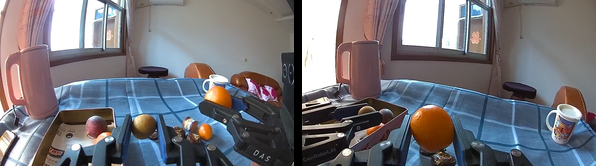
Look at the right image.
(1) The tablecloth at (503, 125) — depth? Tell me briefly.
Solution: Looking through the camera, the tablecloth at (503, 125) is about 33.8 centimeters away.
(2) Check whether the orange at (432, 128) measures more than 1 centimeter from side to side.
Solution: Yes.
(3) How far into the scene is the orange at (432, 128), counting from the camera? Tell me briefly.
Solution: The distance between the lens and the orange at (432, 128) is 9.2 centimeters.
